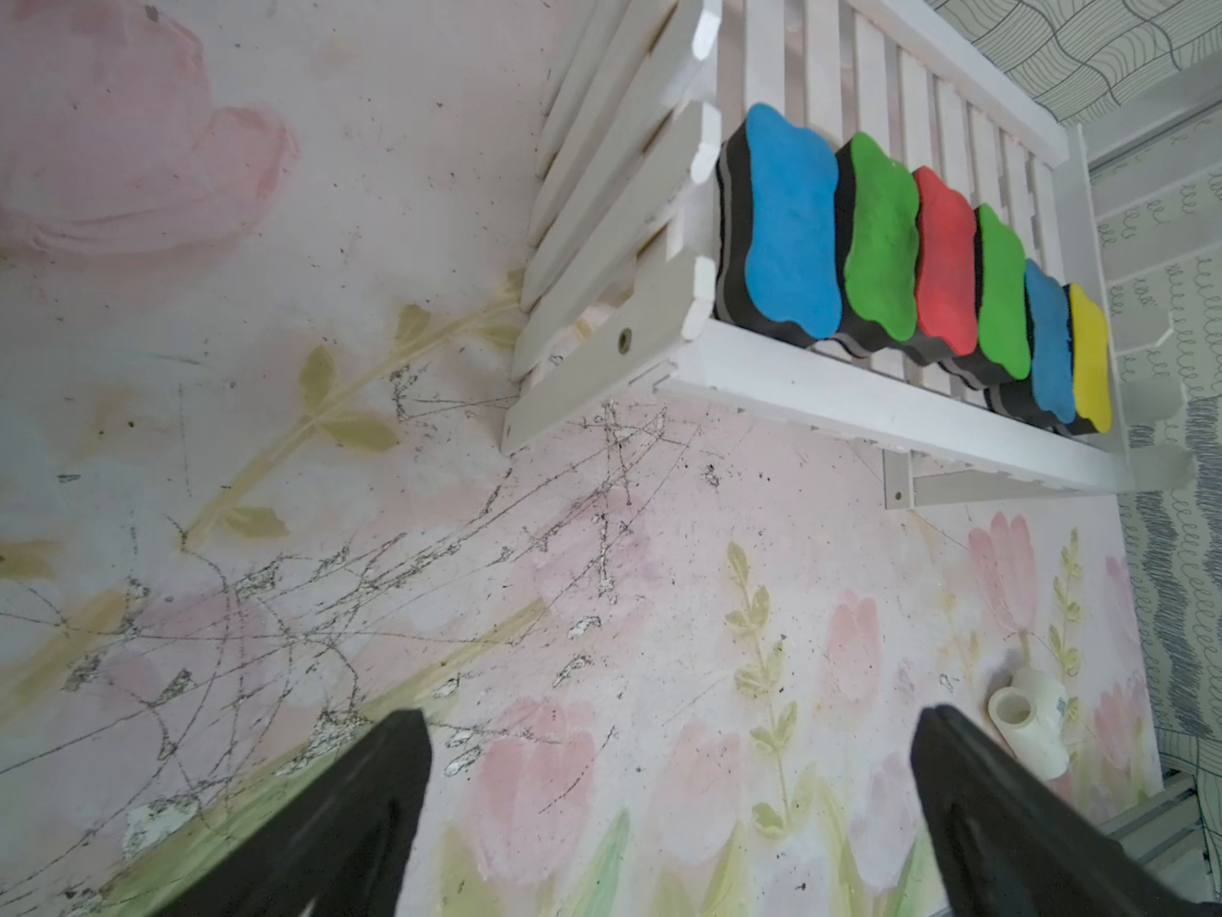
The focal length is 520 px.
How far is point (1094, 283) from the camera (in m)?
0.291
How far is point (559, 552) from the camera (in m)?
0.260
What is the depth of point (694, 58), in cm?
13.2
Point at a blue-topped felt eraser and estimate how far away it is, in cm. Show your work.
Pixel: (775, 166)
Endpoints: (779, 338), (780, 114)
Span in pixels = sqrt((780 - 779)**2 + (338 - 114)**2) = 224 px
Physical span ~ 7.1 cm
Depth = focal length * physical span / span in pixels = 520 * 7.1 / 224 = 16.5 cm
